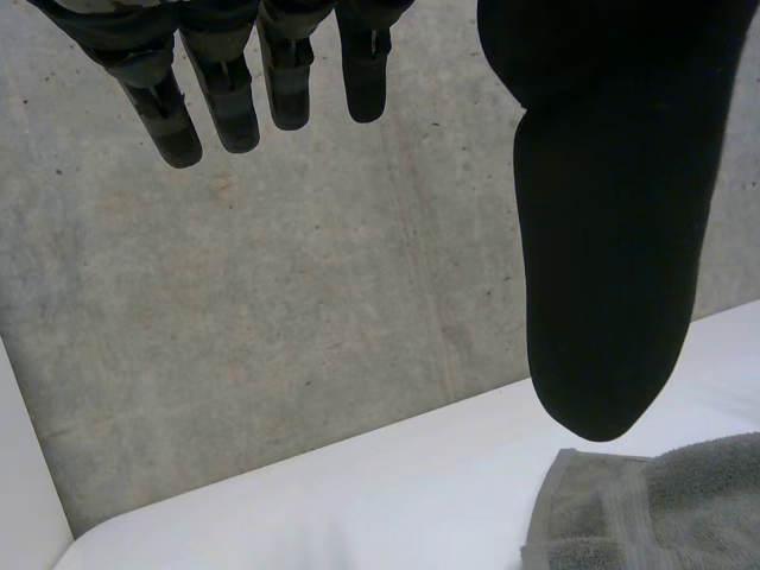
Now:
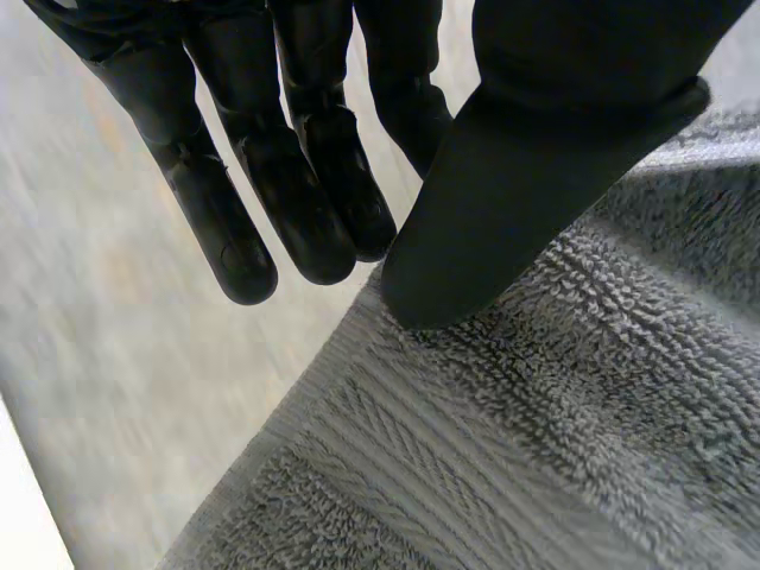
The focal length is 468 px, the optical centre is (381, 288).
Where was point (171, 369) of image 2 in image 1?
[152, 295]
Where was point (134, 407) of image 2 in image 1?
[115, 327]
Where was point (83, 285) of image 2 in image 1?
[75, 209]
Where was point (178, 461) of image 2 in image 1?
[153, 379]
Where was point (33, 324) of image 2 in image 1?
[25, 241]
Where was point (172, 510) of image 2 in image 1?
[144, 423]
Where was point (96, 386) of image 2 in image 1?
[81, 304]
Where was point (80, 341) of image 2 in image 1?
[68, 261]
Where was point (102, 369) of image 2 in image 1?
[88, 289]
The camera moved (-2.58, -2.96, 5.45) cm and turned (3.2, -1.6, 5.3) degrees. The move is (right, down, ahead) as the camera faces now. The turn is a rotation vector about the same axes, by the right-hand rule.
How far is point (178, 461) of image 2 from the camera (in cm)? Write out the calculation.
Match in image 1: (153, 379)
Lens distortion: small
With the camera's turn undone = (153, 379) rotated by (-3.2, 1.6, -5.3) degrees = (176, 425)
Parallax in y = 425 - 461 = -36 px
Pixels from centre = 425 - 288 = 137 px
Depth = (focal length · move down - pixels from centre · move ahead) / parallax = (468 · (-2.96) - 137 · 5.45) / (-36) = (-1385.28 - 746.65) / (-36) = -2131.93 / (-36) = 59.2 cm
